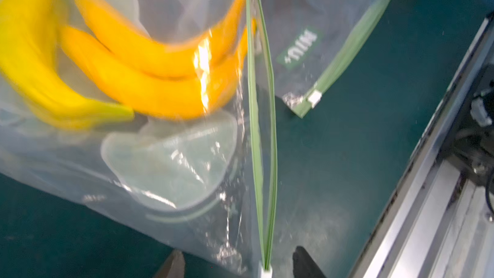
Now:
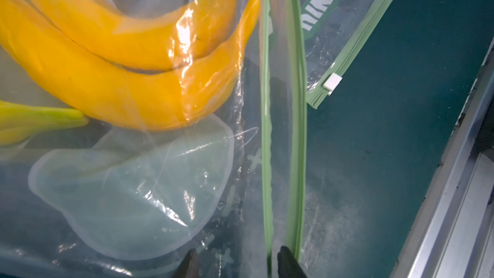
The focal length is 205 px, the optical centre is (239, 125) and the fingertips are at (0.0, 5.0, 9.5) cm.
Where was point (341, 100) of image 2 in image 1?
[324, 113]
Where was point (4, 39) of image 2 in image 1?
[82, 62]
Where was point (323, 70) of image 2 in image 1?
[307, 89]
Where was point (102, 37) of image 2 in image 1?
[145, 58]
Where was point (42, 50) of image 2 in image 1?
[108, 68]
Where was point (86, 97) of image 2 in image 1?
[138, 96]
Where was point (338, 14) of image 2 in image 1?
[321, 47]
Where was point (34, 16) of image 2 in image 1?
[100, 47]
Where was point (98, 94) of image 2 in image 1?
[145, 95]
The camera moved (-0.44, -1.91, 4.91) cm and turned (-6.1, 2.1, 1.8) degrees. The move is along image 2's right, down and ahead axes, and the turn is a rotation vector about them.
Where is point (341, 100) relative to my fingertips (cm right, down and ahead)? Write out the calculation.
Same point in image 1: (324, 113)
Lens distortion: small
Corrected for the turn = (324, 113) rotated by (6.1, -2.1, -1.8) degrees = (316, 89)
Shift in x = 316 - 341 = -25 px
Pixels from centre = 316 - 239 = 77 px
Depth = (focal length × move right - pixels from centre × move ahead) / shift = (205 × (-0.44) - 77 × 4.91) / (-25) = (-90.2 - 378.07) / (-25) = -468.27 / (-25) = 18.7 cm
Right of the camera = (x - centre x) × depth / focal length = (341 - 239) × 18.7 / 205 = 9.3 cm
Down from the camera = (y - centre y) × depth / focal length = (100 - 125) × 18.7 / 205 = -2.3 cm
Offset = (right, down, depth) - fingertips = (9.3, -2.3, 18.7) - (0.0, 5.0, 9.5) = (9.3, -7.3, 9.2) cm
Would the fingertips close on that exact spot? no
